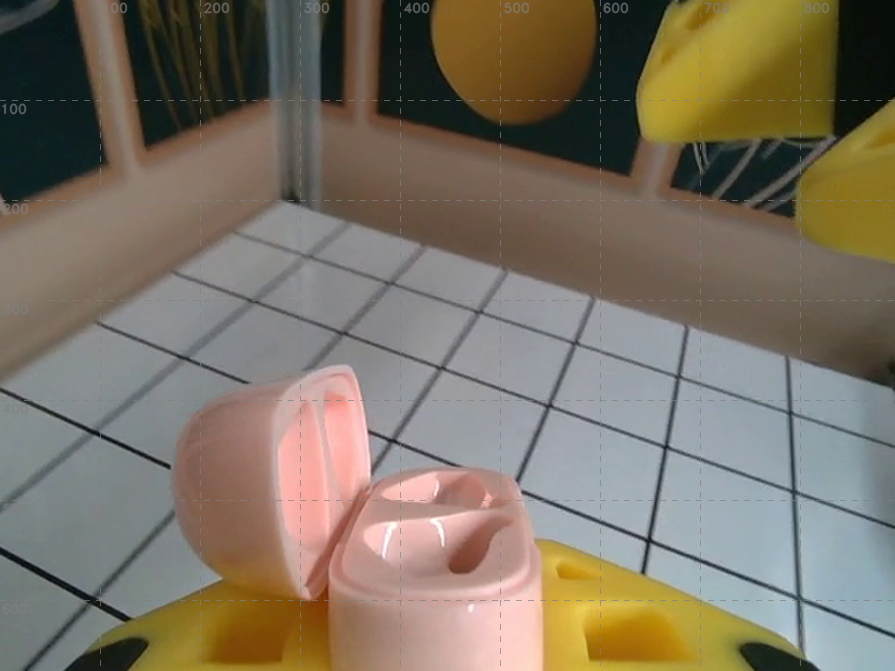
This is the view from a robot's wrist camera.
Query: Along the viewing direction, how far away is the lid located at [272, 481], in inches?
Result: 2.4
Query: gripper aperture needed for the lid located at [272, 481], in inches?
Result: 0.9
